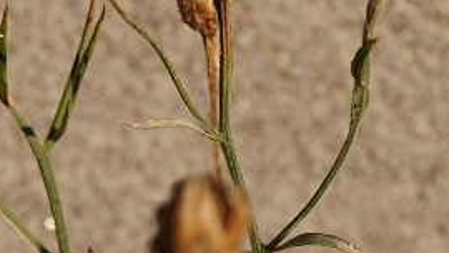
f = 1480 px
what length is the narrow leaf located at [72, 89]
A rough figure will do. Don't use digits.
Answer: twenty-four millimetres
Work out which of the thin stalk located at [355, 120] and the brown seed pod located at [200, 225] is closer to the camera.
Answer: the brown seed pod
